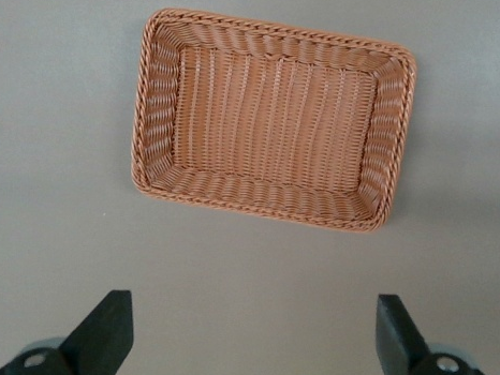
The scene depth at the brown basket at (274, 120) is 58.5 centimetres.
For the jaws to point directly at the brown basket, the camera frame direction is up.
